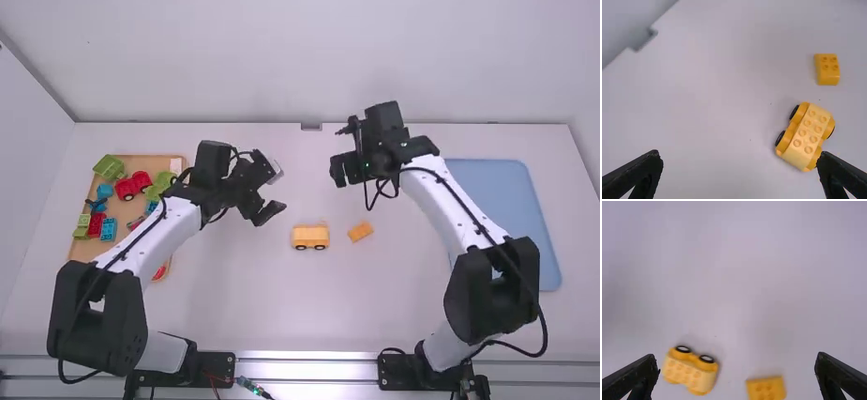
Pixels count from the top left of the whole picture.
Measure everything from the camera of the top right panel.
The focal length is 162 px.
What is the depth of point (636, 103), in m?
0.291
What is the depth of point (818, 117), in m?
0.224
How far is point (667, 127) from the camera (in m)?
0.271
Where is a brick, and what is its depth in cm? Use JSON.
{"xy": [827, 69], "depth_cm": 27.5}
